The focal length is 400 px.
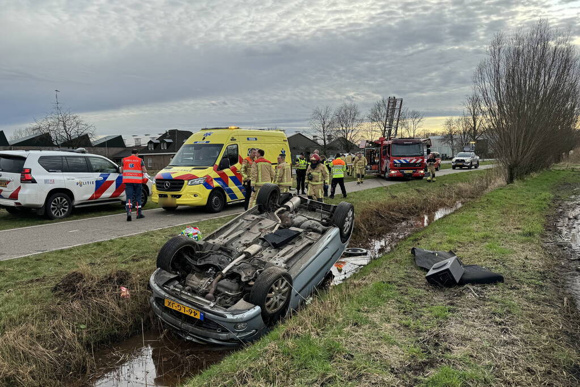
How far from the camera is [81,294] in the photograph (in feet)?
16.3

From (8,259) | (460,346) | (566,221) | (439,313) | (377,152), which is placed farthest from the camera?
(377,152)

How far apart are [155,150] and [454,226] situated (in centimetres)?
5735

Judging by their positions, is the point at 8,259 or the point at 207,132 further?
the point at 207,132

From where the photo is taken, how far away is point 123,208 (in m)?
12.0

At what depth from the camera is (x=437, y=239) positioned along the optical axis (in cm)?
761

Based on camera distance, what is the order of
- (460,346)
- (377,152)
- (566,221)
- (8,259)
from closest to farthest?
(460,346) → (8,259) → (566,221) → (377,152)

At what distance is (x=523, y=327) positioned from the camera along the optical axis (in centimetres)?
382

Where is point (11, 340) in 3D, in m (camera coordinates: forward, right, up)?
(3.92, -2.76, -1.46)

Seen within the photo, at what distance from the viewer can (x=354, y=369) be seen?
3092 millimetres

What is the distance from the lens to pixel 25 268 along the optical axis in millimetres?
5867

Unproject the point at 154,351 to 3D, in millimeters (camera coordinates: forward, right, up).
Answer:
(4516, -1544, -1796)

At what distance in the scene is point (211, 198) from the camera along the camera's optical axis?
10883 millimetres

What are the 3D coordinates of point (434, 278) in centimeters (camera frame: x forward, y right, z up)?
(507, 184, -109)

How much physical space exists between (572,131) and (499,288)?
1199 inches

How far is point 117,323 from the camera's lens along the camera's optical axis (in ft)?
15.9

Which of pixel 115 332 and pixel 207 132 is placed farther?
pixel 207 132

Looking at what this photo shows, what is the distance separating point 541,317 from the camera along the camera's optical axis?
407cm

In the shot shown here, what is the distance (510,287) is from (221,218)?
6.56 metres

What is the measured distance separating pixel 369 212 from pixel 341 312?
7112mm

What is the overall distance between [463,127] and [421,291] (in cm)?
7000

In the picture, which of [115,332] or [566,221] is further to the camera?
[566,221]

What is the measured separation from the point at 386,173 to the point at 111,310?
725 inches
